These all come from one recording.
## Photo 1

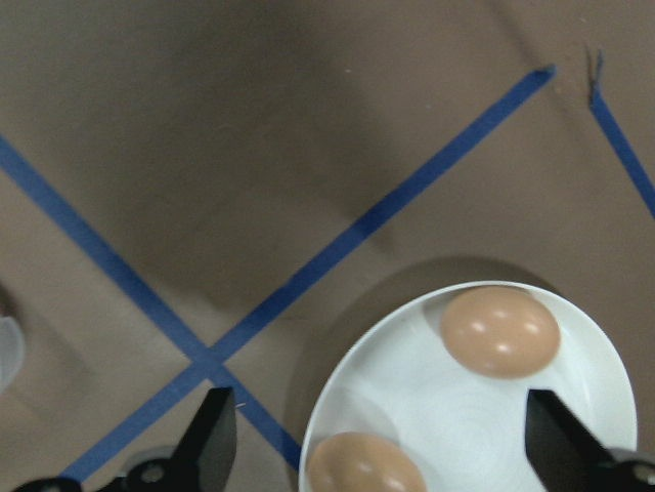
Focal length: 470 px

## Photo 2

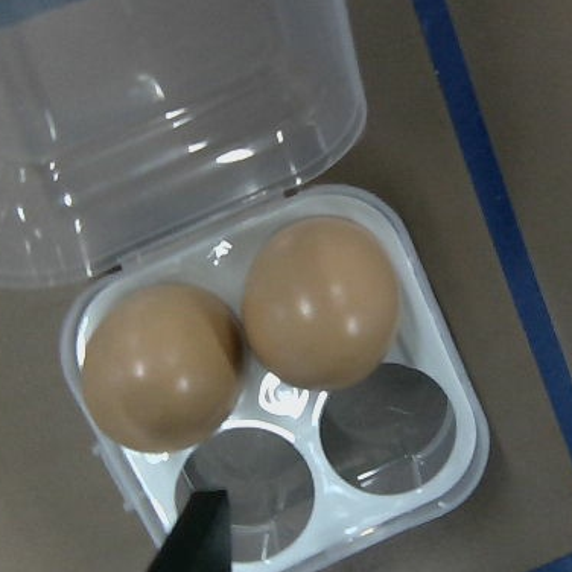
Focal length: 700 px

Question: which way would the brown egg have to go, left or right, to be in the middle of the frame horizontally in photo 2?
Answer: right

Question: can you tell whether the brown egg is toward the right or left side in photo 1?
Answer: right

